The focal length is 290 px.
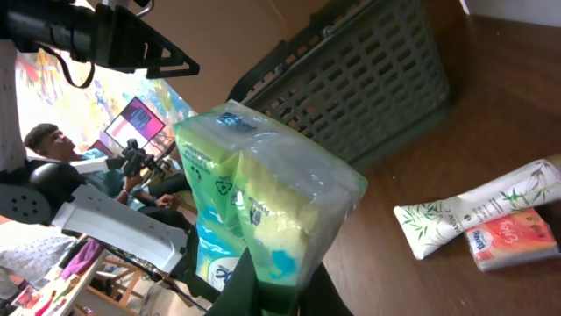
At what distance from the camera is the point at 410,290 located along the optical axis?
368 millimetres

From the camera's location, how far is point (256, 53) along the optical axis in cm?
84.2

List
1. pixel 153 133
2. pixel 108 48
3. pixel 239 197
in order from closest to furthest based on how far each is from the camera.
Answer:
pixel 239 197 → pixel 108 48 → pixel 153 133

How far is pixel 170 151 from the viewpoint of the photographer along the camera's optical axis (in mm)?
2373

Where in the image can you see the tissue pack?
[263, 202]

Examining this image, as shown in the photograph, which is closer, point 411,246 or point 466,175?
point 411,246

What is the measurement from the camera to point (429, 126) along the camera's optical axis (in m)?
0.561

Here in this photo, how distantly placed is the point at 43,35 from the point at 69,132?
289.6 centimetres

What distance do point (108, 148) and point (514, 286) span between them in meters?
3.004

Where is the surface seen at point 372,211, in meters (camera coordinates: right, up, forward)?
(0.169, -0.097, 0.504)

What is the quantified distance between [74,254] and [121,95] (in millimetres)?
1406

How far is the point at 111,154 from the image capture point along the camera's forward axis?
2.655 meters

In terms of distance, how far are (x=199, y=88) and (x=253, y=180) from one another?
2.958ft

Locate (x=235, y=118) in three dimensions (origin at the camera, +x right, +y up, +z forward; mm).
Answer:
(-14, 13, 94)

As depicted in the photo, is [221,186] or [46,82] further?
[46,82]

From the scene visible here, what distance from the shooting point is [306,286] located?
2.62 inches

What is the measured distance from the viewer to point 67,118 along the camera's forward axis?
8.633ft

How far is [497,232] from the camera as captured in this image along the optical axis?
12.69 inches
